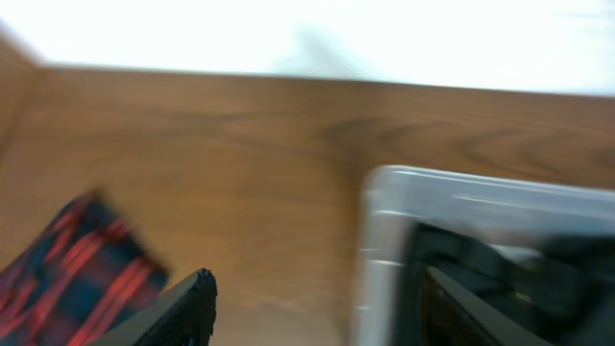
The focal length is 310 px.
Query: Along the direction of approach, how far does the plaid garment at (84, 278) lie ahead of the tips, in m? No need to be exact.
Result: 0.23
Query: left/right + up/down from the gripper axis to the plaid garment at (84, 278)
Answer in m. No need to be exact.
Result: 0.30 left; 0.23 down
